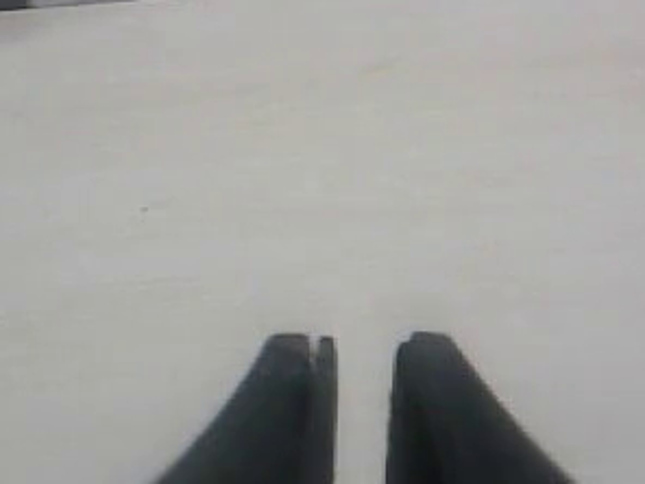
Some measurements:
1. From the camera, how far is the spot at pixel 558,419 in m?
0.361 m
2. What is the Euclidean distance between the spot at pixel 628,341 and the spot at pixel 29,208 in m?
0.267 m
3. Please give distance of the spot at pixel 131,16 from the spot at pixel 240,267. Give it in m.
0.261 m
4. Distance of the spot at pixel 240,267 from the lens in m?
0.441 m
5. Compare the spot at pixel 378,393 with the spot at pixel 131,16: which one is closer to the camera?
The spot at pixel 378,393
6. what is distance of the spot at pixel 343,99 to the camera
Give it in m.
0.544 m
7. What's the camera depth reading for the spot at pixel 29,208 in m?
0.489 m
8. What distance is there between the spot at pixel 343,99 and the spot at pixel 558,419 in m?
0.236 m
